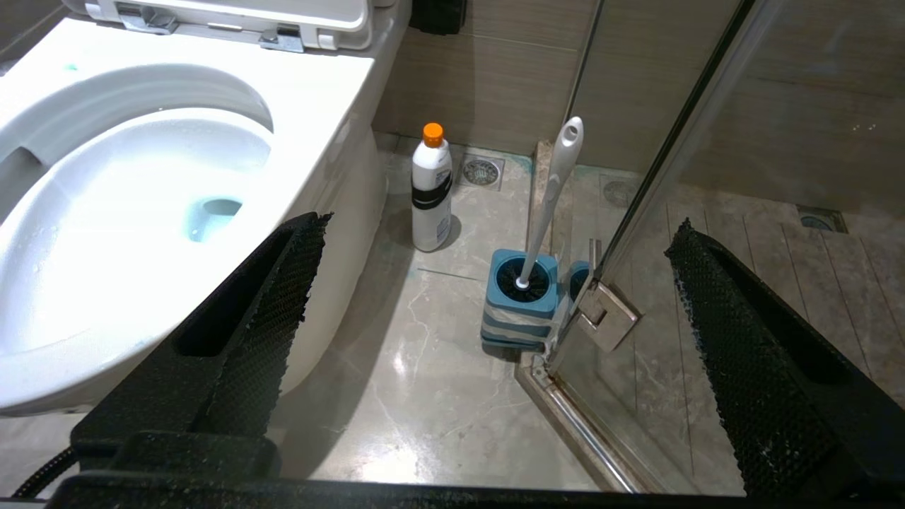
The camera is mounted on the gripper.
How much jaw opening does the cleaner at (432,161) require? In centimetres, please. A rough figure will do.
About 7 cm, judging by the image.
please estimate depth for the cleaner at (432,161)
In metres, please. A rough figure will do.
I'd say 0.72 m.
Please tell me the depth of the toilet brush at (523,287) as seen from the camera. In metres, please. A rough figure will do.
0.67 m.
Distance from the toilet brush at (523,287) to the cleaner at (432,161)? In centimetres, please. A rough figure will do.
That's roughly 24 cm.
